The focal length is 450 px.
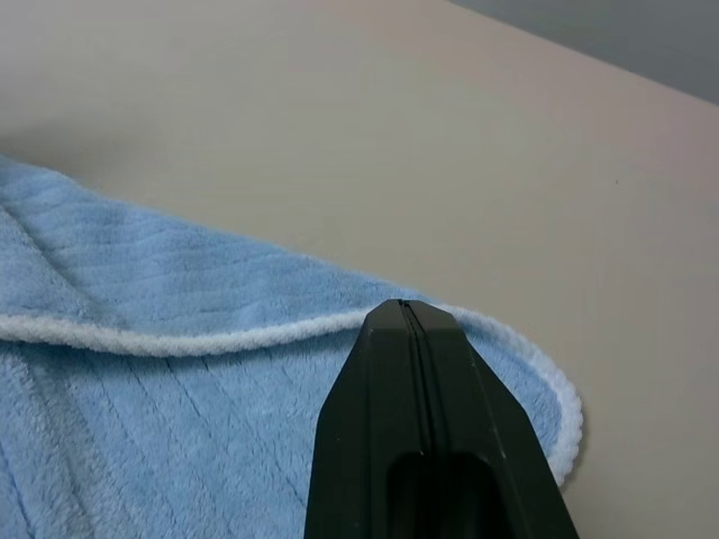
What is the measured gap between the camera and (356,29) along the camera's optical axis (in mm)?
368

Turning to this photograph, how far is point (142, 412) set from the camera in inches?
4.73

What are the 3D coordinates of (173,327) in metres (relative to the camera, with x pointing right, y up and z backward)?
(-0.057, -0.018, -0.139)

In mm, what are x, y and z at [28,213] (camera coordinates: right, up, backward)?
(-132, 23, -178)

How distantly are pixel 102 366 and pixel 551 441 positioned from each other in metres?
0.133

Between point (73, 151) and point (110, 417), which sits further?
point (73, 151)

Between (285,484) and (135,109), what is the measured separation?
244mm

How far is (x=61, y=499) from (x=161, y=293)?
6.7 centimetres

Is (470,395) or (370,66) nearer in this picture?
(470,395)

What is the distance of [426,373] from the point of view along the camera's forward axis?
0.222ft

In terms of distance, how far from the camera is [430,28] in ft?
1.251

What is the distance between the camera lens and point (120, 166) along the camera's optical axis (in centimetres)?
22.2

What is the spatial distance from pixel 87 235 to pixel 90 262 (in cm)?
1.7

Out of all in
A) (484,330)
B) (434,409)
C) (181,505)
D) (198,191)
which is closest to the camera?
(434,409)

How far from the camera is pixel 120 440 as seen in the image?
0.375 ft

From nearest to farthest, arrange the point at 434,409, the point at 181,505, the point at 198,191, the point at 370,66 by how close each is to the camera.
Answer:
the point at 434,409 < the point at 181,505 < the point at 198,191 < the point at 370,66

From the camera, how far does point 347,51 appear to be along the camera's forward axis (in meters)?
0.342

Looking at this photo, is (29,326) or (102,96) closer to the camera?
(29,326)

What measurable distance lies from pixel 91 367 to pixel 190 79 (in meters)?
0.231

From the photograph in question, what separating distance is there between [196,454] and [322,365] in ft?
0.138

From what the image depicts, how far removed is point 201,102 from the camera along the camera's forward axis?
0.276 meters

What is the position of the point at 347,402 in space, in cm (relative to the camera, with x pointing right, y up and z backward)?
(-0.1, -1.9, -6.5)

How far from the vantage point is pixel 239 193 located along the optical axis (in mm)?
212
